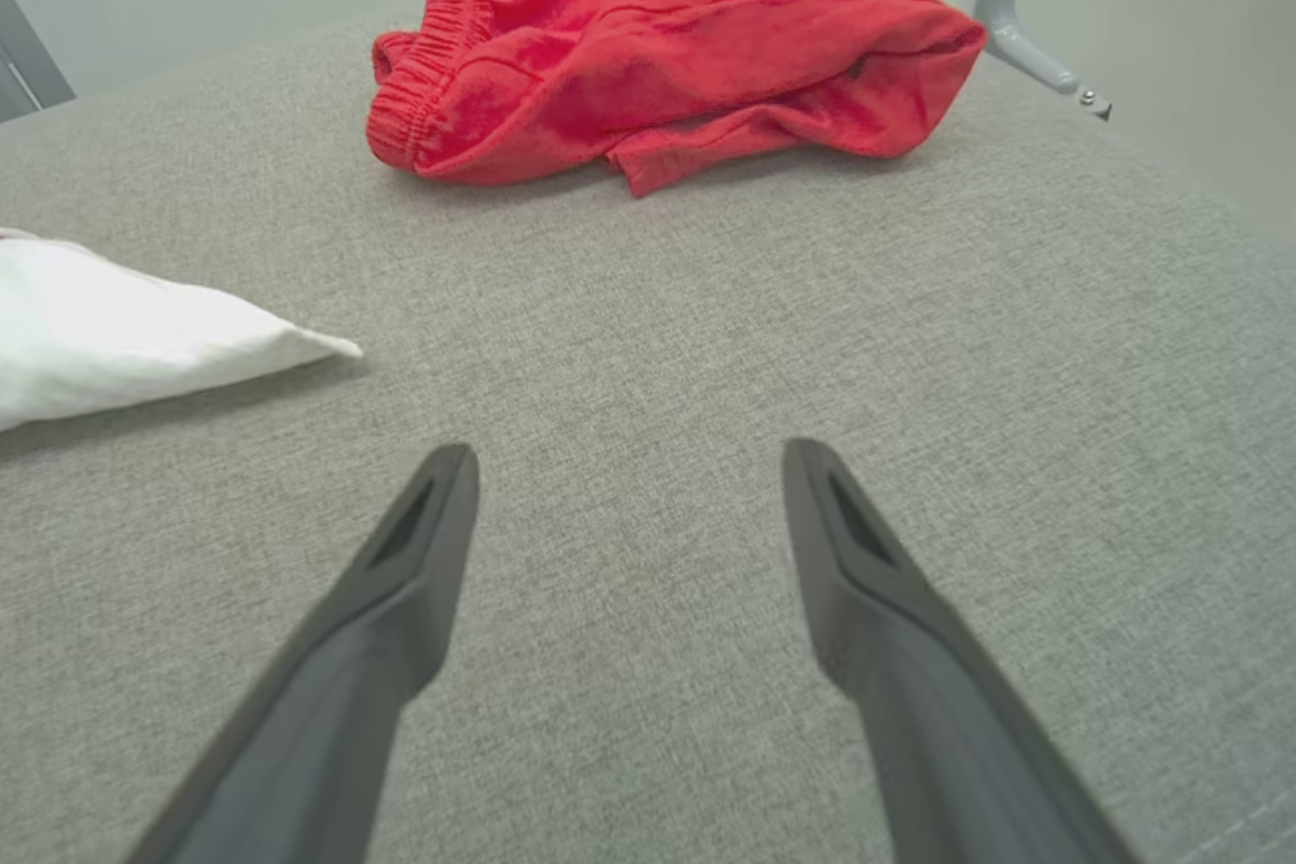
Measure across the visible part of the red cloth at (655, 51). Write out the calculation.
Real size ≈ 20.8 cm
Endpoints: (379, 37), (970, 67)
Apparent size = √((970 − 379)² + (67 − 37)²) = 592 px
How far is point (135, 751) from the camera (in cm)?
15.5
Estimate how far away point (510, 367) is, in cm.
20.8
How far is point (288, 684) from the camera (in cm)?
7.1
